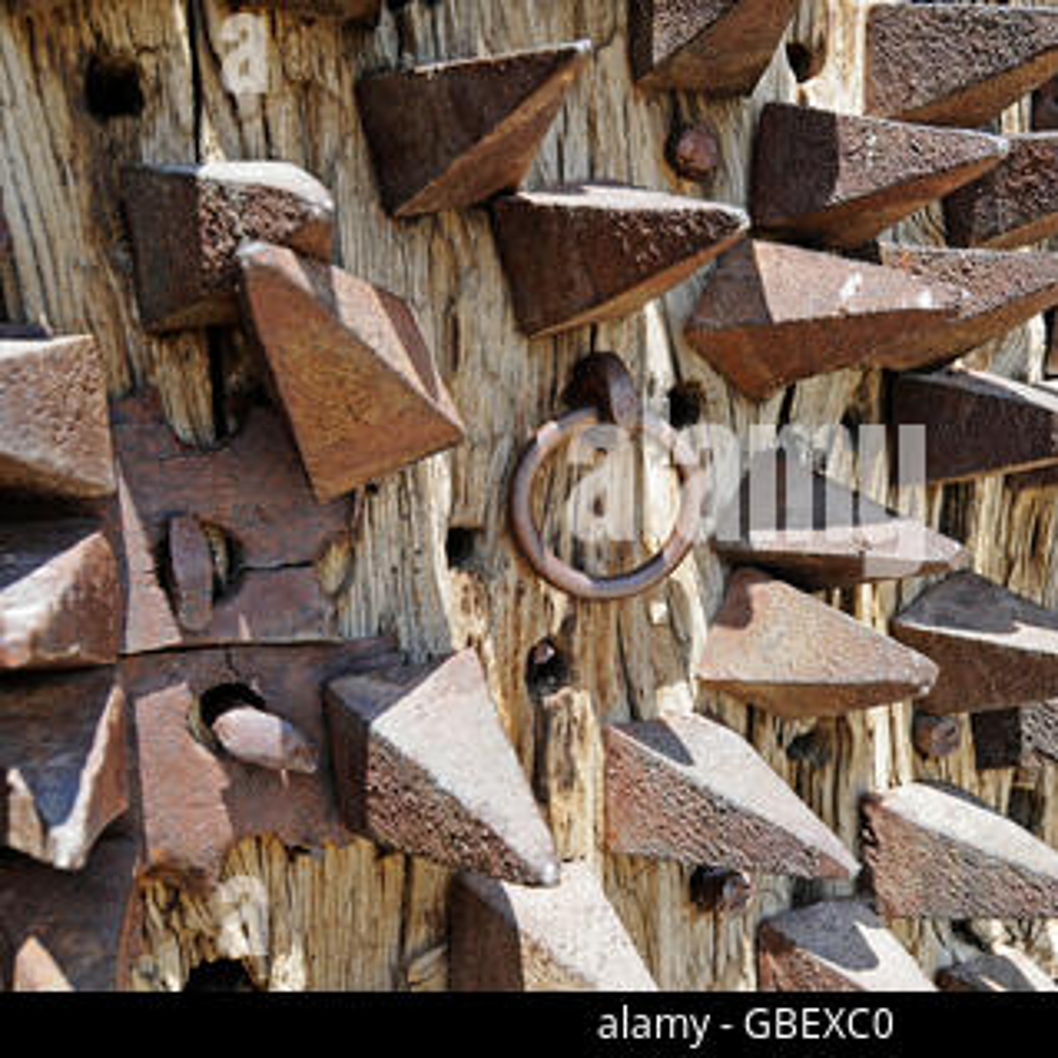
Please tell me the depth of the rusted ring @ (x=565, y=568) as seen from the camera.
It's roughly 92.5 cm from the lens.
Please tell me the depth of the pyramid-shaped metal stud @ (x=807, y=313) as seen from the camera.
It's roughly 96.6 cm from the lens.
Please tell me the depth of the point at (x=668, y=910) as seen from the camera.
It's roughly 98.6 cm from the lens.
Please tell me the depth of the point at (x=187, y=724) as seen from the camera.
It's roughly 84.1 cm from the lens.
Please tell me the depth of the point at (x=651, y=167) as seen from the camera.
It's roughly 97.0 cm from the lens.
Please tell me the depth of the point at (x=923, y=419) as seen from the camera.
It's roughly 106.5 cm from the lens.
